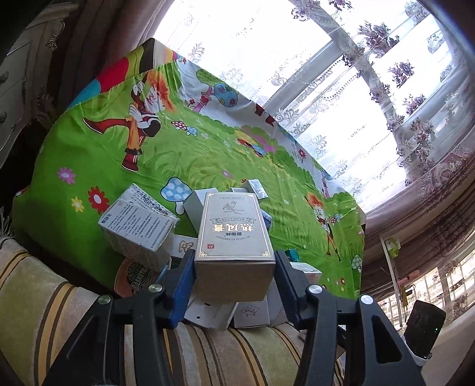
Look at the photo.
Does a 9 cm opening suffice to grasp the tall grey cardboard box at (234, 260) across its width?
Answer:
Yes.
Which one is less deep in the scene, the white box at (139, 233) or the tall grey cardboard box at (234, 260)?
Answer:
The tall grey cardboard box.
